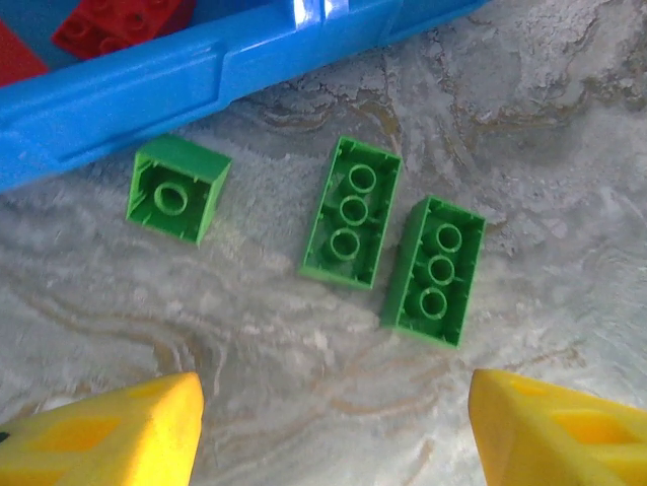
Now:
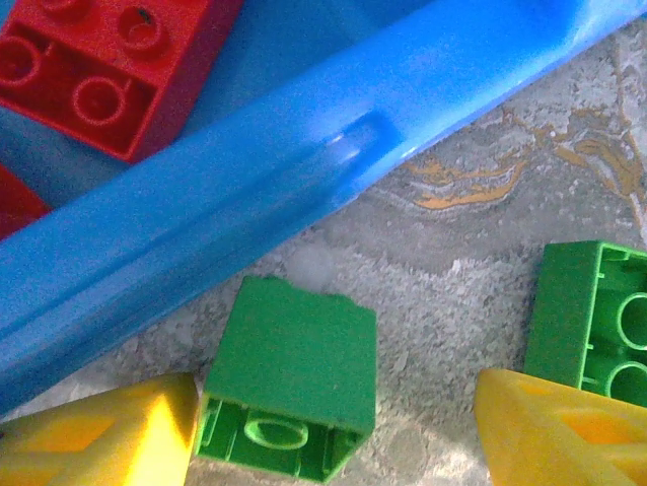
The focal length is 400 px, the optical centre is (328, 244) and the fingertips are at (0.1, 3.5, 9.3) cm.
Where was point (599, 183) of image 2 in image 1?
[373, 126]
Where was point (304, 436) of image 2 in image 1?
[185, 201]
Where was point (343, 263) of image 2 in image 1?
[223, 146]
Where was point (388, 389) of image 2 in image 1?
[242, 215]
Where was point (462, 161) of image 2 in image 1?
[295, 105]
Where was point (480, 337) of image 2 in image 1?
[298, 195]
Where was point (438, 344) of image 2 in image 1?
[273, 195]
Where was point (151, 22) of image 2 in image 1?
[140, 20]
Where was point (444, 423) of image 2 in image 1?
[274, 238]
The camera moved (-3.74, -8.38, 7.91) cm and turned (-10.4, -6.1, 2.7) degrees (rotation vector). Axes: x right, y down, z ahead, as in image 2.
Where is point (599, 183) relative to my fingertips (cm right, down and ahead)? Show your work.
Same point in image 1: (373, 126)
Lens distortion: small
With the camera's turn undone = (373, 126) rotated by (10.4, 6.1, -2.7) degrees = (414, 35)
Shift in x = 414 − 599 = -185 px
Pixels from centre = 414 − 328 = 86 px
Depth = (focal length × move right − pixels from centre × move ahead) ÷ shift = (400 × (-3.74) − 86 × 7.91) ÷ (-185) = (-1496 − 680.26) ÷ (-185) = -2176.26 ÷ (-185) = 11.8 cm
Right of the camera = (x − centre x) × depth ÷ focal length = (599 − 328) × 11.8 ÷ 400 = 8.0 cm
Down from the camera = (y − centre y) × depth ÷ focal length = (183 − 244) × 11.8 ÷ 400 = -1.8 cm
From the fingertips = (right, down, depth) − fingertips = (8.0, -1.8, 11.8) − (0.1, 3.5, 9.3) = (7.9, -5.3, 2.5) cm
Between the fingers? no
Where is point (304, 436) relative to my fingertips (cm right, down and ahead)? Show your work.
Same point in image 1: (185, 201)
Lens distortion: small
With the camera's turn undone = (185, 201) rotated by (10.4, 6.1, -2.7) degrees = (224, 134)
Shift in y = 134 − 436 = -302 px
Pixels from centre = 134 − 244 = -110 px
Depth = (focal length × move down − pixels from centre × move ahead) ÷ shift = (400 × (-8.38) − (-110) × 7.91) ÷ (-302) = (-3352 − (-870.1)) ÷ (-302) = -2481.9 ÷ (-302) = 8.2 cm
Right of the camera = (x − centre x) × depth ÷ focal length = (304 − 328) × 8.2 ÷ 400 = -0.5 cm
Down from the camera = (y − centre y) × depth ÷ focal length = (436 − 244) × 8.2 ÷ 400 = 3.9 cm
From the fingertips = (right, down, depth) − fingertips = (-0.5, 3.9, 8.2) − (0.1, 3.5, 9.3) = (-0.6, 0.4, -1.1) cm
Between the fingers? yes
